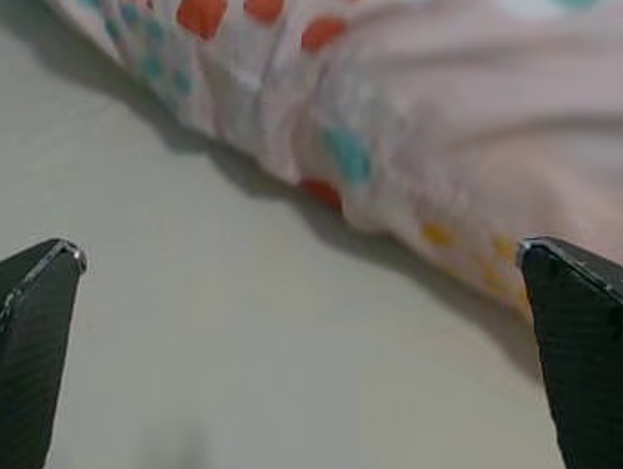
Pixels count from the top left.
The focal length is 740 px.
> Measure how far the spot at pixel (178,129) and the spot at pixel (496,139) are from each other. (in centimetres) A rough figure will do.
20 centimeters
> Find which of the spot at pixel (209,293) and the spot at pixel (496,139) lies farther from the camera.
the spot at pixel (209,293)
> Find the depth of the spot at pixel (177,440). (in centimetres) A rough figure will do.
33 centimeters
> How far is the spot at pixel (138,164) from the spot at pixel (346,24)? (in centimetres) A rough figure will do.
16 centimeters
> What's the depth of the spot at pixel (178,129) in this frame? (in centimetres) A rough figure will do.
42 centimeters
